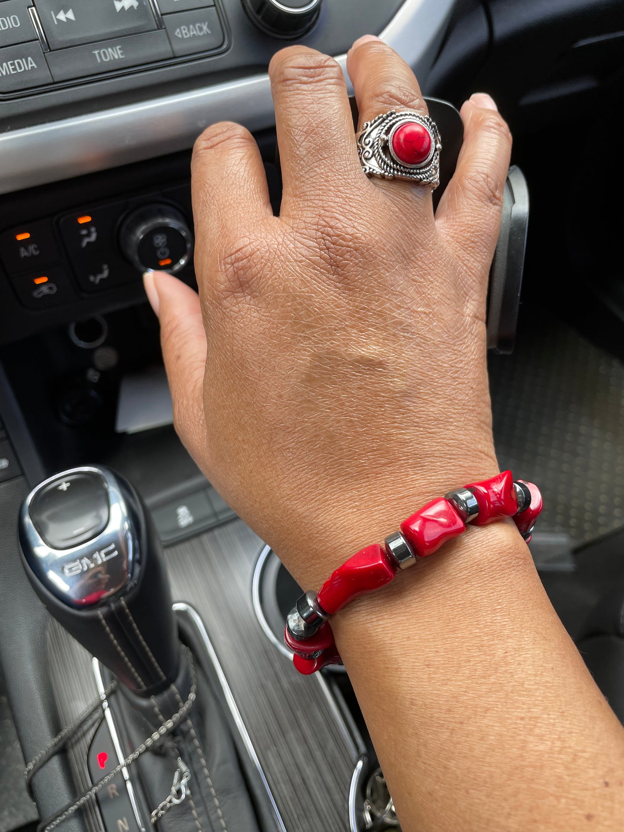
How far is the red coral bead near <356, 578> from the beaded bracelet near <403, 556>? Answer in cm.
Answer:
1.3 centimetres.
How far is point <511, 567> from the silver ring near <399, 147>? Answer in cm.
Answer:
11.6 centimetres.
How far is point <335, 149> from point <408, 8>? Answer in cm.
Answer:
10.2 centimetres.
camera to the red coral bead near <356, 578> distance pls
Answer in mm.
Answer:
190 millimetres.
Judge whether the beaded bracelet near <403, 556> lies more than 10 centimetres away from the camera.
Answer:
Yes.
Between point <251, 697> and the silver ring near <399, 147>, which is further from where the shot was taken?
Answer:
Point <251, 697>.
